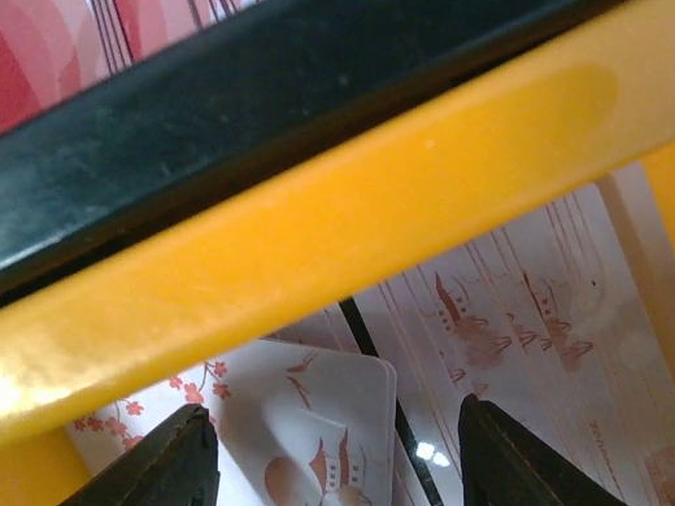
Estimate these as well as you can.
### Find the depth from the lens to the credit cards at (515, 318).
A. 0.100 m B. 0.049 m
A

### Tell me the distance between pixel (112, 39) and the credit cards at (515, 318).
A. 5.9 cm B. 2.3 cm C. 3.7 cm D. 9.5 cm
D

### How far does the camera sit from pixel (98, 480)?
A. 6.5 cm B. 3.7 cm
A

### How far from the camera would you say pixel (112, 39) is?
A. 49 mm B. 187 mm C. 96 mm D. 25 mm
C

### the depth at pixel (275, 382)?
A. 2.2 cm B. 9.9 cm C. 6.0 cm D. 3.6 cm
B

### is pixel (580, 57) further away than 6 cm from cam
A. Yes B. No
B

